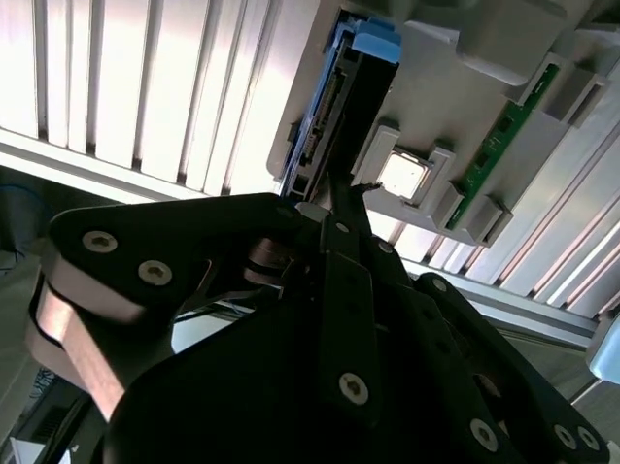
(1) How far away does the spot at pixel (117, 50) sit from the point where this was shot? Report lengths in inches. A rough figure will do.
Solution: approx. 11 inches
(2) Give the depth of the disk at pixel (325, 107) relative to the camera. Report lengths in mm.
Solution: approx. 147 millimeters
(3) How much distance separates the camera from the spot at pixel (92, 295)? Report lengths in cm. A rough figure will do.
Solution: approx. 7 centimeters
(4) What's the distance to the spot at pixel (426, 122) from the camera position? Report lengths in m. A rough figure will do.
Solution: approx. 0.29 meters
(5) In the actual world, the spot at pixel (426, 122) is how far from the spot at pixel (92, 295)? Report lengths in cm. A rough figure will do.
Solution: approx. 27 centimeters
